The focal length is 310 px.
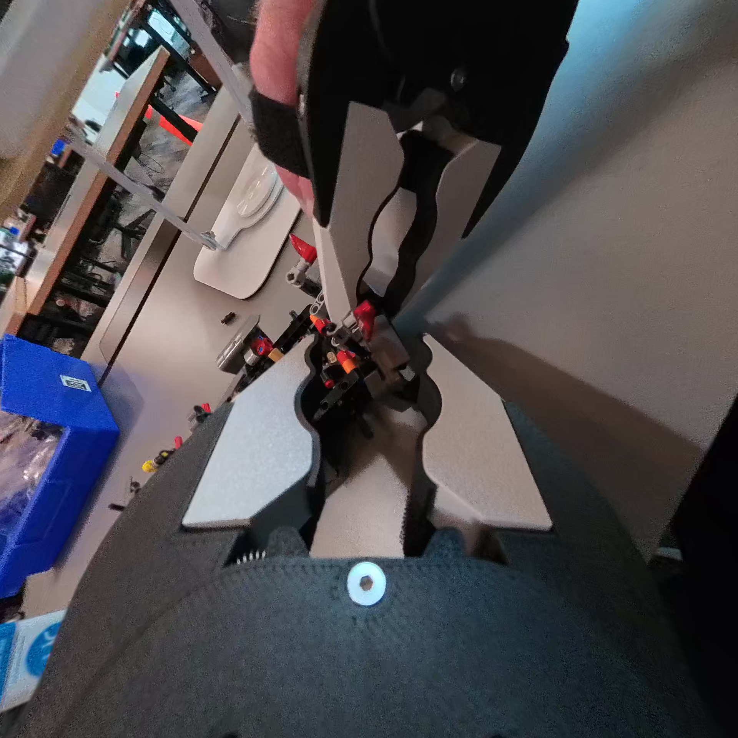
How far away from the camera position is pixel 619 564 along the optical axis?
0.055m

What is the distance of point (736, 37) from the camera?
133mm

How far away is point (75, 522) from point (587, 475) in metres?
0.527

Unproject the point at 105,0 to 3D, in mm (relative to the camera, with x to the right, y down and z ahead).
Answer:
(-163, -228, 192)

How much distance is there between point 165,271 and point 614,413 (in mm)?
539

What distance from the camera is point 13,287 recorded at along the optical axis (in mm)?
1540

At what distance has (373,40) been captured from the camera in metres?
0.089

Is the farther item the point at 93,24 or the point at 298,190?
the point at 93,24

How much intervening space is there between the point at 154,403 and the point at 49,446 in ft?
0.424

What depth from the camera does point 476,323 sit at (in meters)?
0.163

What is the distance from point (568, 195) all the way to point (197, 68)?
4766 millimetres

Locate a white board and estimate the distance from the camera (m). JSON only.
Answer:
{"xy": [247, 247], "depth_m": 0.323}

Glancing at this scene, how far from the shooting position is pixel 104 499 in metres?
0.348

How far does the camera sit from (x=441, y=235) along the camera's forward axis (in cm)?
14.6

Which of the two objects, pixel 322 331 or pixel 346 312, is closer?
pixel 346 312

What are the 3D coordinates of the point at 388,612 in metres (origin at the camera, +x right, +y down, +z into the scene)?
(0.003, 0.036, 0.046)

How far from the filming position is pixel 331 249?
0.131 meters

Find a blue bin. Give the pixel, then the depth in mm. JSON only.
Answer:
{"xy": [52, 419], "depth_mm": 318}

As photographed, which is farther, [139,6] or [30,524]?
[139,6]
